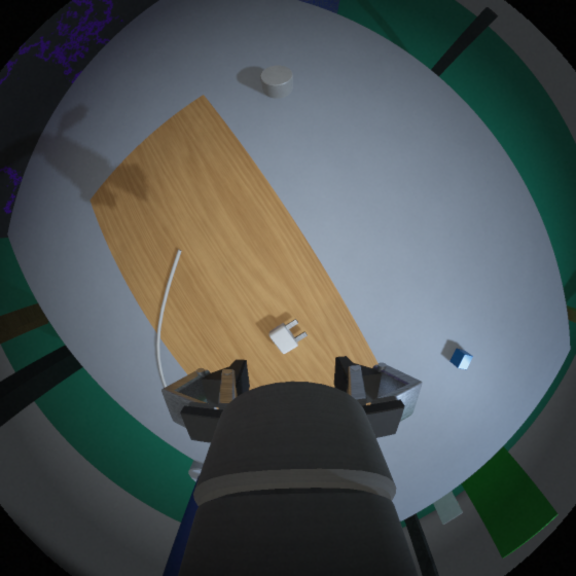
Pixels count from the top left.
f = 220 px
- straight-line distance the surface at (93, 345) to the surface at (460, 258) (mm): 699
- the charger seen at (286, 336) depth (mm): 292
- dist the surface at (205, 191) to the charger seen at (286, 336) (mm): 227
- the surface at (460, 258) depth from viewpoint (mm): 282
